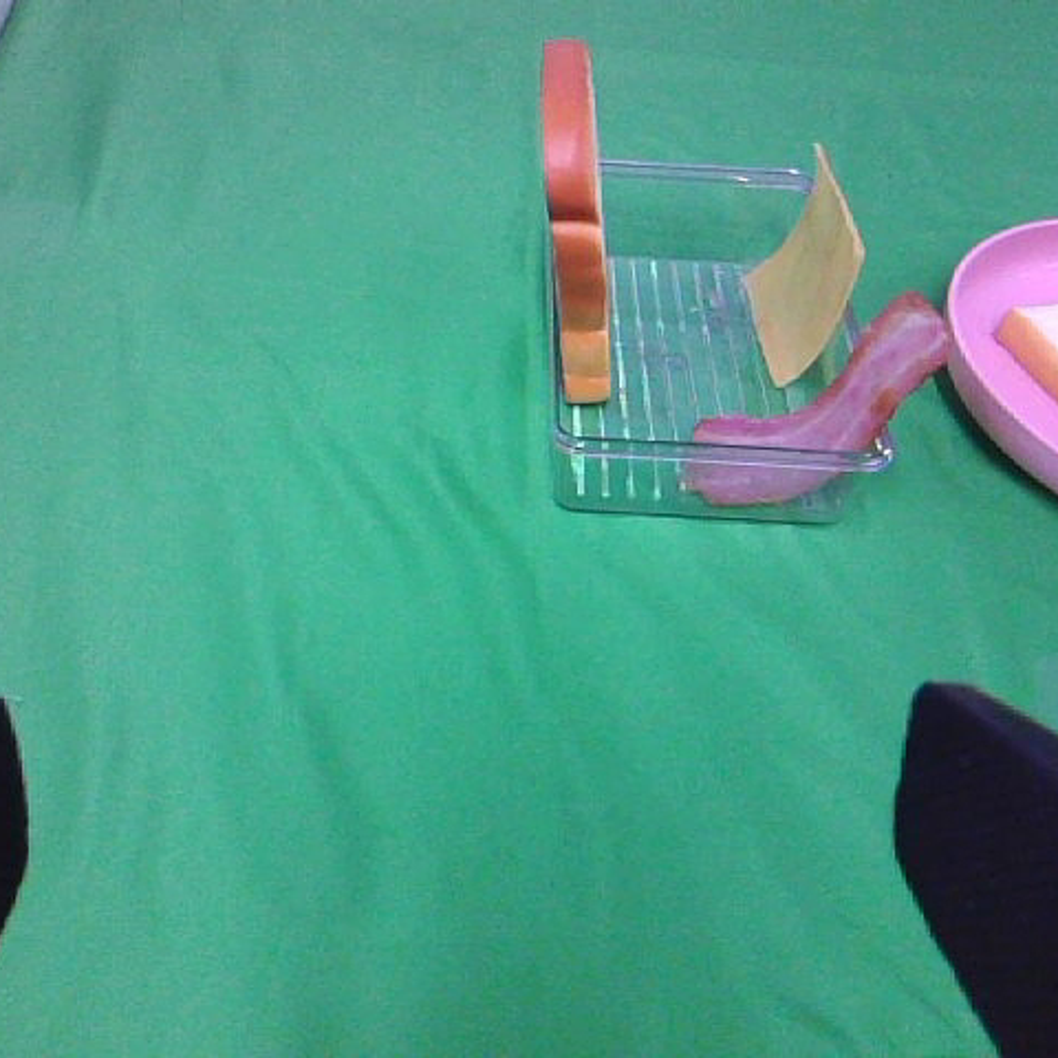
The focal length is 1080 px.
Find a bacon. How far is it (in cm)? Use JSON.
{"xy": [902, 347], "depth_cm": 43.0}
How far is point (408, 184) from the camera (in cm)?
60.9
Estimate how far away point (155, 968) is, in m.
0.34
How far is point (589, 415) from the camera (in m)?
0.50
